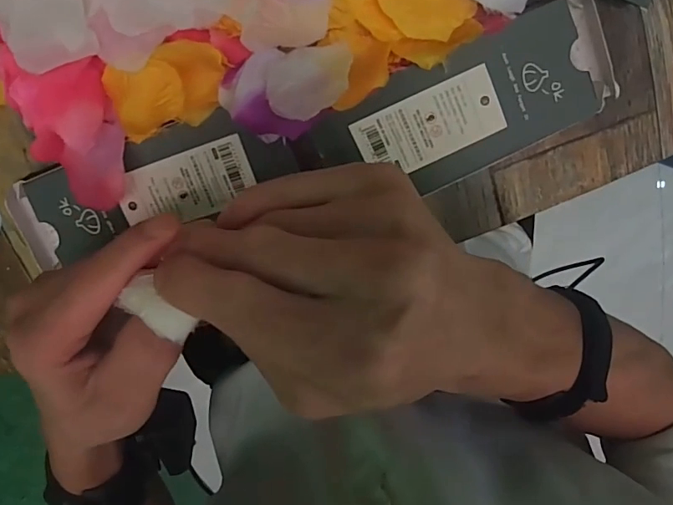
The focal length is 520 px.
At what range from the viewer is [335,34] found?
0.735ft

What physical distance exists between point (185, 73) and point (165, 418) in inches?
7.44

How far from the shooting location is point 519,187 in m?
0.279

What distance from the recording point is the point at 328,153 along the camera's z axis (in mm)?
247

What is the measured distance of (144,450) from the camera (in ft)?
0.873

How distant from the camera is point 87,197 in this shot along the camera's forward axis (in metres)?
0.235

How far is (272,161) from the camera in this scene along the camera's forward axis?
24.9 cm

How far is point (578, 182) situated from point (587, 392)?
12.8 cm

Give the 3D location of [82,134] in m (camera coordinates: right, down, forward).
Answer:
(-0.120, -0.052, 0.218)

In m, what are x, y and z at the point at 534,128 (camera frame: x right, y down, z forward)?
(0.103, -0.061, 0.247)

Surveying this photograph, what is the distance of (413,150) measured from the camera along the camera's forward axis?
0.814ft

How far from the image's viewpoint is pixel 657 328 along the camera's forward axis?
1.351 metres

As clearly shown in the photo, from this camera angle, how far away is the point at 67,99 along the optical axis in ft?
0.678

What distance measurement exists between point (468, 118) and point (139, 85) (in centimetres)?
16.0

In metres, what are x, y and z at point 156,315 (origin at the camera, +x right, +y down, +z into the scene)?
(-0.060, 0.023, 0.167)
